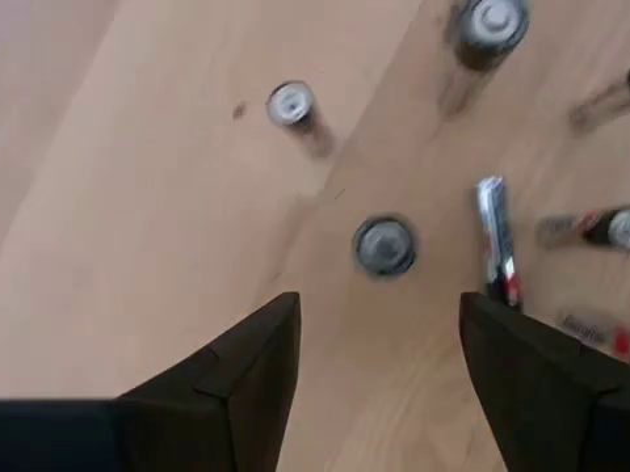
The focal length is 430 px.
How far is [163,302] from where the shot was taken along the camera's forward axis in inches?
5.77

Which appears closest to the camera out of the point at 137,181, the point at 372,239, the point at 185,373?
the point at 185,373

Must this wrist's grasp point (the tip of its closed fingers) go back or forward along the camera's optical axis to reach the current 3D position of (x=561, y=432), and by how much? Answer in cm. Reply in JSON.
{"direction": "back", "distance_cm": 4.5}

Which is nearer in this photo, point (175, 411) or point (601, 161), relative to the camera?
point (175, 411)

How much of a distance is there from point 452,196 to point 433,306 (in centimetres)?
3.6

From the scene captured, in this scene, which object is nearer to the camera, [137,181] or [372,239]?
[372,239]

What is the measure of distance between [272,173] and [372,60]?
0.049 m

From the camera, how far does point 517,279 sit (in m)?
0.129

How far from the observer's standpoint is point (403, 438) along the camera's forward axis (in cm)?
13.4

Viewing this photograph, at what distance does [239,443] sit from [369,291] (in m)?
0.079

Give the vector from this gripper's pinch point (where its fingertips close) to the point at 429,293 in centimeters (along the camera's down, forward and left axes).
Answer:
(-0.2, 2.5, -1.8)

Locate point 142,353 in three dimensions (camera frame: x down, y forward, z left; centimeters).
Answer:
(4.0, 14.7, 5.8)

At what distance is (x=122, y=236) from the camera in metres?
0.149

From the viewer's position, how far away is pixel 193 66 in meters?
0.146

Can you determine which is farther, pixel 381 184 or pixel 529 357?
pixel 381 184

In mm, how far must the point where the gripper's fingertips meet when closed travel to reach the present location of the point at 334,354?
37

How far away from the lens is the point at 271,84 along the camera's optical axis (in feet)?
0.465

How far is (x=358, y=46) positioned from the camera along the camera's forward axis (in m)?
0.138

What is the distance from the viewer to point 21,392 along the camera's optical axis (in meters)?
0.153

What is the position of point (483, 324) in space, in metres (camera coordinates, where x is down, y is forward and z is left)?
(0.019, 0.089, -0.036)

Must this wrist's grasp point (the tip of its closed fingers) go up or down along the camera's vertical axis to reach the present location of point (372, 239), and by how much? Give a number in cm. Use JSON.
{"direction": "up", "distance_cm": 1.9}

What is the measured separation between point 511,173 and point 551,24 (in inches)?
1.94

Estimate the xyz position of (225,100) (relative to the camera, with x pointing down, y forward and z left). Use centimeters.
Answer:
(-4.5, 14.4, 3.0)

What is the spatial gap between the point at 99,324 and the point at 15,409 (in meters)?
0.125

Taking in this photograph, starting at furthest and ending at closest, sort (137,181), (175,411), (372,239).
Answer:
(137,181), (372,239), (175,411)

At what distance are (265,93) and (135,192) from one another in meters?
0.055

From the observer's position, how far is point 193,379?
64mm
